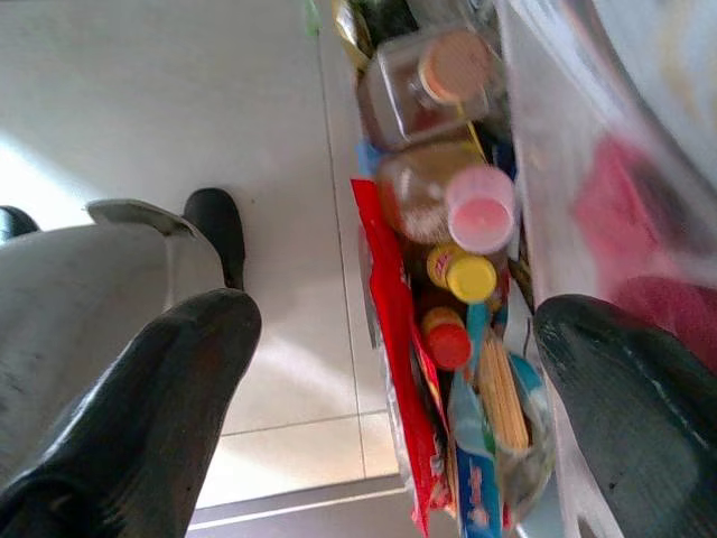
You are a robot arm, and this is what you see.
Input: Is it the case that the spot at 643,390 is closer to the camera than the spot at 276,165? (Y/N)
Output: Y
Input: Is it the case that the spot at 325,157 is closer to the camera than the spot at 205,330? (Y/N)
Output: N
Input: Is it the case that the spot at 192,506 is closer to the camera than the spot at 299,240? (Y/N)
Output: Y
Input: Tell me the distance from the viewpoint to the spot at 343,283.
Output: 0.639 m
